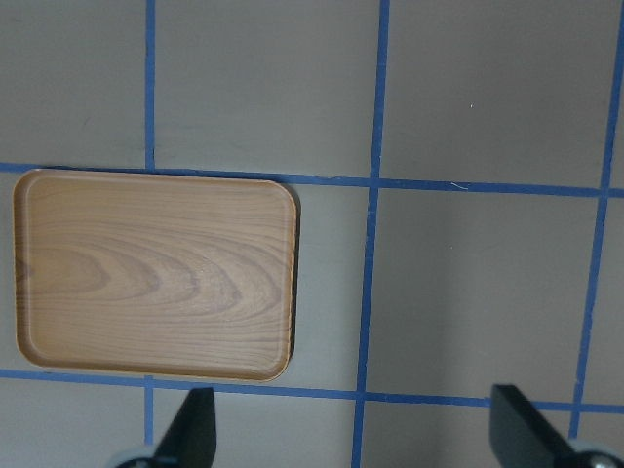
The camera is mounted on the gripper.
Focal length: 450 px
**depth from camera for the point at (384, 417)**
0.516 m

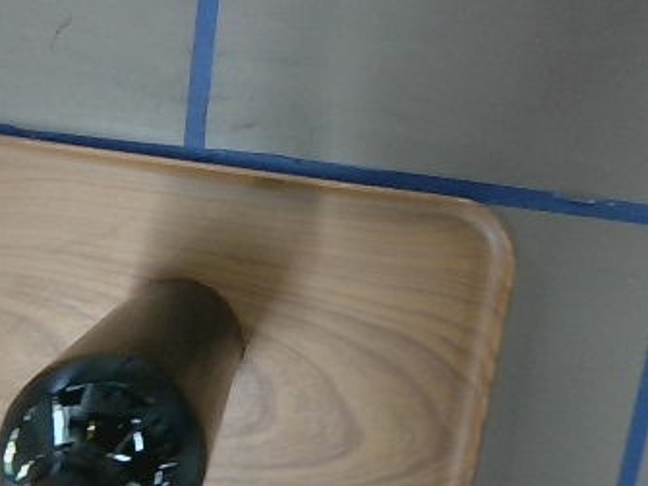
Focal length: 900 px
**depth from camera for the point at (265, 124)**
0.439 m

